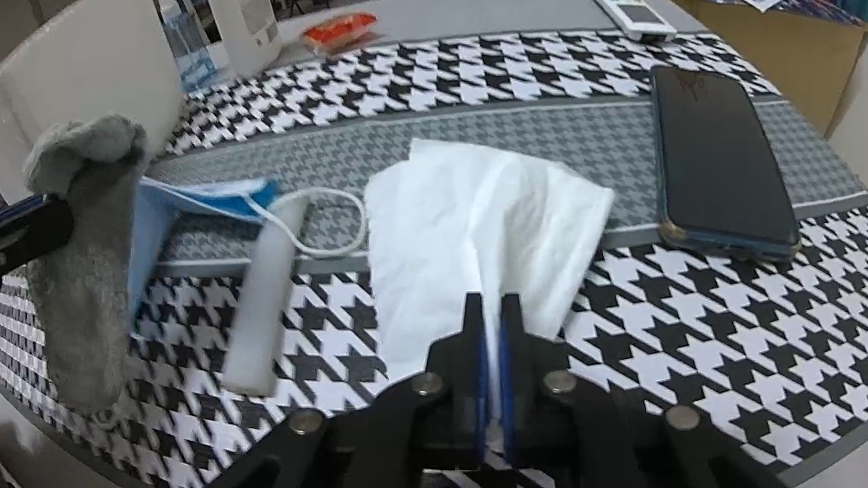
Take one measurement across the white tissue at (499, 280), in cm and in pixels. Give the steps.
True size ≈ 7.9 cm
Edges: (368, 237), (571, 304)
Apparent size = √((571 - 368)² + (304 - 237)²) = 214 px
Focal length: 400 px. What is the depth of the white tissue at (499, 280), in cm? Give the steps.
Depth = focal length × true size / apparent size = 400 × 7.9 / 214 = 14.8 cm
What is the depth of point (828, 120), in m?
0.726
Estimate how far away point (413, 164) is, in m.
0.163
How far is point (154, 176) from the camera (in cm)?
24.0
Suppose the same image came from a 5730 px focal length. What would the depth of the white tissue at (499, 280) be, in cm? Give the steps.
Depth = focal length × true size / apparent size = 5730 × 7.9 / 214 = 211.5 cm
